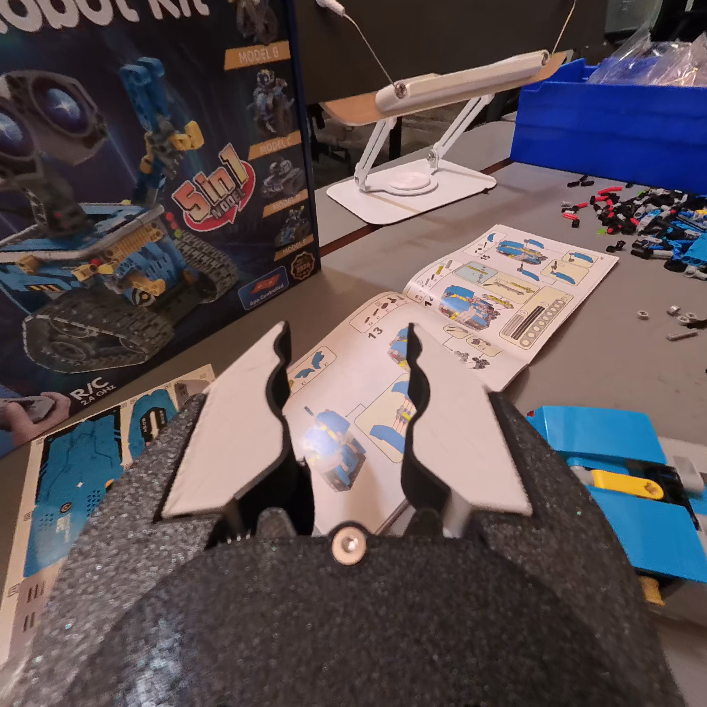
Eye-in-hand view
Guess how far the grey table located at (x=631, y=375) is from the lens. No need to be exact. Say it as you would aloud. Twenty-one centimetres.
Distance from the open instruction booklet located at (x=509, y=298) to the grey table located at (x=631, y=375)? No need to be exact. Say it as you would aloud. Ten centimetres.
Need depth of the open instruction booklet located at (x=509, y=298) from the camera. No need to be exact. Say it as you would aloud. Twenty-six centimetres.
